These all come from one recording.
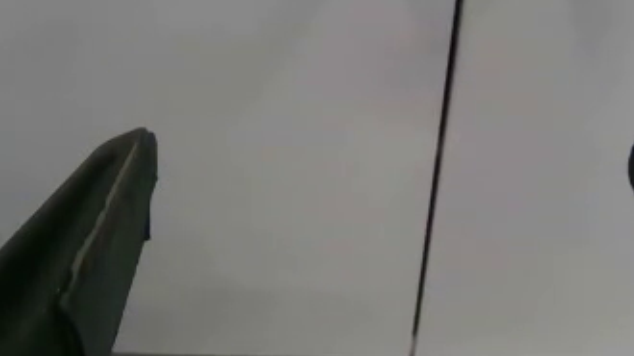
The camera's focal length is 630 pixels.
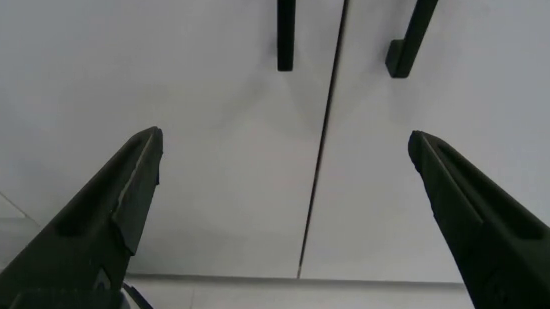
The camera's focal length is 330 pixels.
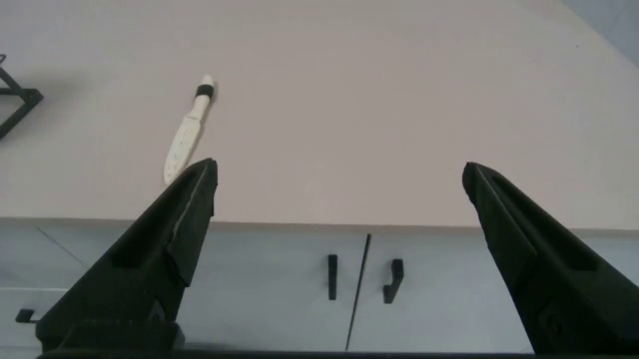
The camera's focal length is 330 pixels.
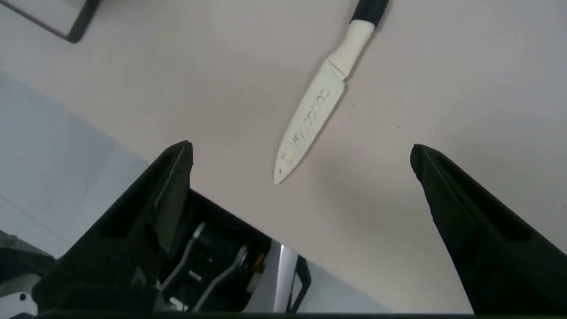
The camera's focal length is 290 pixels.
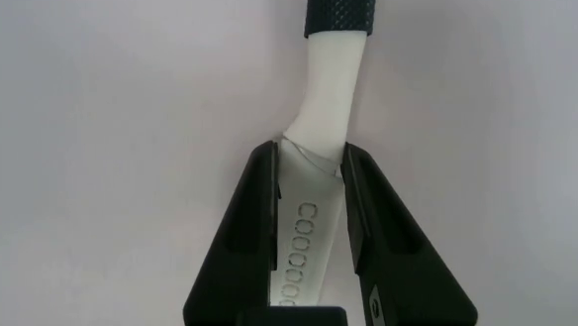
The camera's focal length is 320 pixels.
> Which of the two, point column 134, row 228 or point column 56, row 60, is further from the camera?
That's point column 134, row 228.
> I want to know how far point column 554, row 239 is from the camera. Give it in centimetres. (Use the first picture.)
Depth: 44.8 centimeters.
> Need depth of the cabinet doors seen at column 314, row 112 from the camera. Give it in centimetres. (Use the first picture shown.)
Roughly 37.0 centimeters from the viewpoint.
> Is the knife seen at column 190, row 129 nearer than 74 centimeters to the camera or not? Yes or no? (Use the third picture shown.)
yes
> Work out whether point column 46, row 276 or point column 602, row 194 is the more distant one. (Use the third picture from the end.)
Point column 46, row 276 is further.
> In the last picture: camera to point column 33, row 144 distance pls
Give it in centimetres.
13.1 centimeters.
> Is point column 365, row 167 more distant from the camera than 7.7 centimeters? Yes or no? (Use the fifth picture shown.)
yes
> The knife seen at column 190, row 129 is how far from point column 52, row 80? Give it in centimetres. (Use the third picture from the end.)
About 25.8 centimeters.
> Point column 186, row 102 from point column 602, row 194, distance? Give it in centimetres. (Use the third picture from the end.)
Best guess: 50.6 centimeters.
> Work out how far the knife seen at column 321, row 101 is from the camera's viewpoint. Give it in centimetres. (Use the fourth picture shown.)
That's 24.6 centimeters.
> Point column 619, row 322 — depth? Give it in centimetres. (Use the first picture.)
About 53.3 centimeters from the camera.
